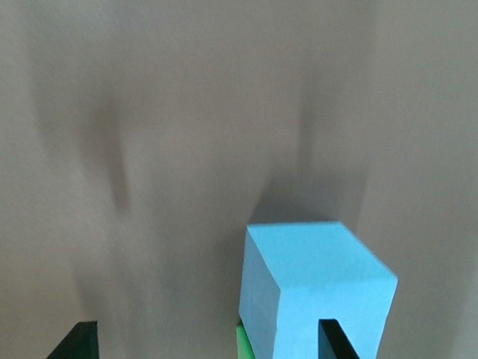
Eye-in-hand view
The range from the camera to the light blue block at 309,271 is 0.167 m.
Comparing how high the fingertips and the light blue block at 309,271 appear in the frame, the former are lower.
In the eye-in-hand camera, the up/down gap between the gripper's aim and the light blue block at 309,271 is 0.023 m up.
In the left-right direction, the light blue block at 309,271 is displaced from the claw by 0.045 m to the right.
